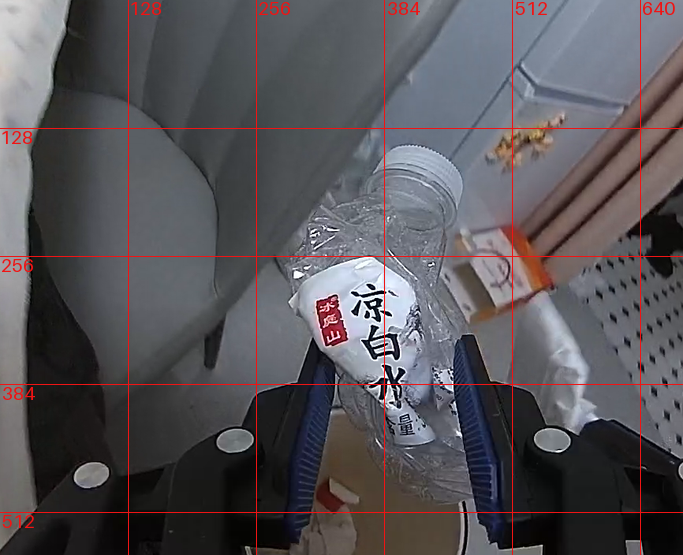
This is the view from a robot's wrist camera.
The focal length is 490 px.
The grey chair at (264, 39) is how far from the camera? 17.3 in
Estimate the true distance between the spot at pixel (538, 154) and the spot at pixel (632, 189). 11.5 in
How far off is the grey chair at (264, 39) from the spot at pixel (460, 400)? 17.2 in
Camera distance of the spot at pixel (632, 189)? 40.8 in
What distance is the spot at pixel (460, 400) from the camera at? 4.1 in
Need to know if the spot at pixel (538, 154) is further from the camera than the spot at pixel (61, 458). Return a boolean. true
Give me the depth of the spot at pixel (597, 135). 41.3 in
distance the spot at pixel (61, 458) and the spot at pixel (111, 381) 6.4 in
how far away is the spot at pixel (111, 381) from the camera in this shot 15.4 in
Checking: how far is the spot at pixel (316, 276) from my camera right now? 4.6 in
